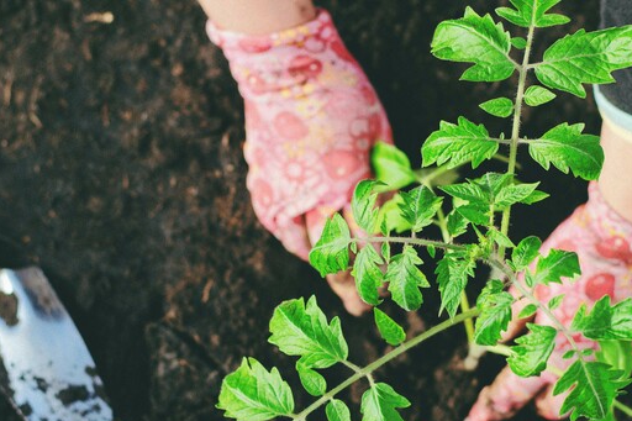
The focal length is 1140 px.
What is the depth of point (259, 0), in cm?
79.4
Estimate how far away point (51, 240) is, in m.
0.91
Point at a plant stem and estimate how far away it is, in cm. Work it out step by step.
Position in the image: (517, 129)
Endpoints: (500, 259), (532, 22)
Size in pixels = sqrt((532 - 500)^2 + (259 - 22)^2) = 239 px
Actual size: about 12.2 cm
Distance from the camera = focal length * actual size / size in pixels = 1140 * 12.2 / 239 = 58.2 cm
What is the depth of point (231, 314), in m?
0.88
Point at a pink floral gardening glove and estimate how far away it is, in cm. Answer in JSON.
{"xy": [600, 277], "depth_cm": 77.4}
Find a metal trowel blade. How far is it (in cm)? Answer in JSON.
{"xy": [42, 366], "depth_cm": 85.8}
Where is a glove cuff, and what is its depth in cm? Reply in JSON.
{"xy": [627, 232], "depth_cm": 76.4}
